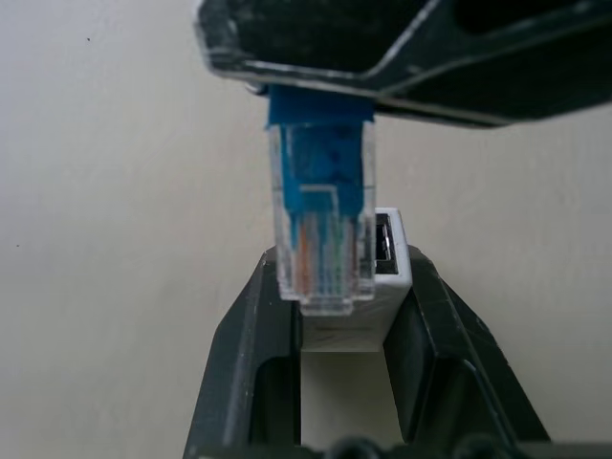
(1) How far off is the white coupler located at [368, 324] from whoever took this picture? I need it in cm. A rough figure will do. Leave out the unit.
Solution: 8
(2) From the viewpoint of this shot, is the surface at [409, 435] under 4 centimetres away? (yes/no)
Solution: no
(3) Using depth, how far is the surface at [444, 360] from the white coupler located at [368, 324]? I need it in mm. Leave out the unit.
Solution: 21
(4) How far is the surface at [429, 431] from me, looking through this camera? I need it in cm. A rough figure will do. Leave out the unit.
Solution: 6
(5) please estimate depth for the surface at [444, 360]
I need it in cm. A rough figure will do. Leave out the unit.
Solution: 6
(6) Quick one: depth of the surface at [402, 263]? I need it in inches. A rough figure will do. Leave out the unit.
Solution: 3
